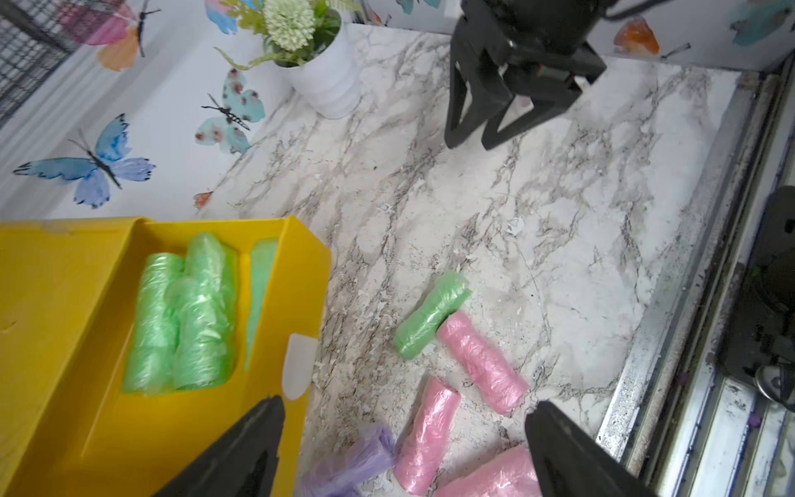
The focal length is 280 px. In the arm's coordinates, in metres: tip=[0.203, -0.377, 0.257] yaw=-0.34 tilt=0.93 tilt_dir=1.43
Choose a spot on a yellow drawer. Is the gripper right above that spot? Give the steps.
Yellow drawer: pixel (301, 275)
Where the gripper would land: (457, 397)
Error right in the image ≈ -0.090 m
Error up in the image ≈ 0.076 m
Image right, in the arm's axes = (cos(yaw), sin(yaw)) = (cos(-0.34), sin(-0.34)) = (0.943, -0.333)
Image up, in the arm's axes = (-sin(yaw), cos(yaw)) = (0.333, 0.943)
Move = error right × image right + error up × image up = -0.090 × (0.943, -0.333) + 0.076 × (0.333, 0.943) = (-0.060, 0.102) m
Goal = tip + move = (0.203, -0.377) + (-0.060, 0.102) = (0.143, -0.275) m
Distance to move = √((-0.060)² + 0.102²) = 0.118 m
Lined up (within 0.02 m)? 0.118 ≥ 0.02, so no
